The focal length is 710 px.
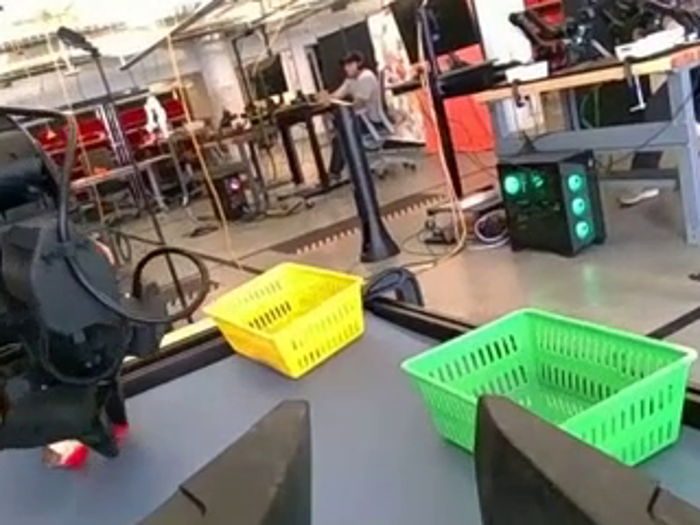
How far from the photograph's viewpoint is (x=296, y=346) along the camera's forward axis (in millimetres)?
651

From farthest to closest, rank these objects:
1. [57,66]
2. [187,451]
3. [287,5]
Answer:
[287,5]
[57,66]
[187,451]

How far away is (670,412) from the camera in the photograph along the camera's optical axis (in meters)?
0.40

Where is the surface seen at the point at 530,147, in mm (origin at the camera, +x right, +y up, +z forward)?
(894, 567, 3639)

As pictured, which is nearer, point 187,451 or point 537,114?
point 187,451

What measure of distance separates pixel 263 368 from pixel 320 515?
286mm

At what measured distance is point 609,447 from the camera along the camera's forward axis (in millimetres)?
381

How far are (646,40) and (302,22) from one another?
2.69 metres

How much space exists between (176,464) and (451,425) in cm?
22.8

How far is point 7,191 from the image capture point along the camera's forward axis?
0.50 m

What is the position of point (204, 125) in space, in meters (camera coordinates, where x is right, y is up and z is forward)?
(-1.002, 0.933, 4.926)

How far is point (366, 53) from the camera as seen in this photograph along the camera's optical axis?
4.86 metres

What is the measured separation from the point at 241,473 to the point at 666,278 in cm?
302.0

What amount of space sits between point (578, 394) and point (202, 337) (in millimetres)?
442

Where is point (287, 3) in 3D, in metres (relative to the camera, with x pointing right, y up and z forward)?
(-0.436, 1.782, 5.034)

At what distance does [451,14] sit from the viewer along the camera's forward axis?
355.2 centimetres

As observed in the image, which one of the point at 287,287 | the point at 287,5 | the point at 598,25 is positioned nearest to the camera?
the point at 287,287

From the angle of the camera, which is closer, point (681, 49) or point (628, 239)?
point (681, 49)

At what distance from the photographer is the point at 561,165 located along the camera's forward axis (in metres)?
3.31

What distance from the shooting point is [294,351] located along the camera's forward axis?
65.0 cm

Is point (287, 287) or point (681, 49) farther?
point (681, 49)

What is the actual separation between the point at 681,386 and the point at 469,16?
11.139ft

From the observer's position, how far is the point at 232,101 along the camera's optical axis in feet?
16.86
